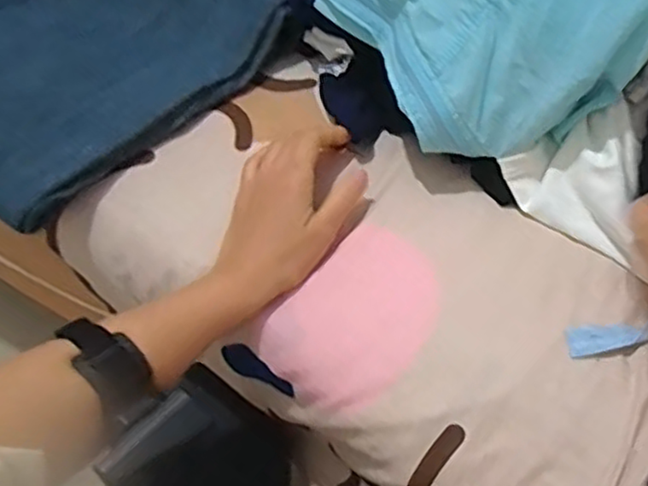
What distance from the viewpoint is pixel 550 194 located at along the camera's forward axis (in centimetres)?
48.9

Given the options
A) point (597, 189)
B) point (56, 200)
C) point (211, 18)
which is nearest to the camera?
point (597, 189)

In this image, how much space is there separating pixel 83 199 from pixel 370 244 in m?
0.24

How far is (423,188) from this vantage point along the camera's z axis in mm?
524

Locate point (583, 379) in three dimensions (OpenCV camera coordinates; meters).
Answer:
(0.171, 0.090, 0.426)

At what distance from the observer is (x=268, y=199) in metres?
0.50

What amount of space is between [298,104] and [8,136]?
0.774 ft

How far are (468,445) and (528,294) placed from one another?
0.11 meters

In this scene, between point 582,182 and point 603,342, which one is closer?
point 603,342

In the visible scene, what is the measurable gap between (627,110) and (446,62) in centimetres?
13.5

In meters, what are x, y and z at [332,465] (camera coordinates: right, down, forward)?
(0.009, 0.199, 0.598)

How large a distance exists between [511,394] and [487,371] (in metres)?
0.02

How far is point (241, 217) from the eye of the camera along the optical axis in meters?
0.52

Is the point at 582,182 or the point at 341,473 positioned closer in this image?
the point at 582,182

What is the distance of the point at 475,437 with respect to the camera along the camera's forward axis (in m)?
0.43

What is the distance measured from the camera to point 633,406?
40.7cm

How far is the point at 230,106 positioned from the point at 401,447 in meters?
0.33

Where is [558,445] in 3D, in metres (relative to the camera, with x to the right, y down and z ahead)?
(0.150, 0.129, 0.412)

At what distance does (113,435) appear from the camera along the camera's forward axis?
428mm

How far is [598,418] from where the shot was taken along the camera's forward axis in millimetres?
412

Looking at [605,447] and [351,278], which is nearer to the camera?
[605,447]

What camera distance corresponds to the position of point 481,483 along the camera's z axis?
0.42 metres

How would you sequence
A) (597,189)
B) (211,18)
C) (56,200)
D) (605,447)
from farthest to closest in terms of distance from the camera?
(211,18), (56,200), (597,189), (605,447)
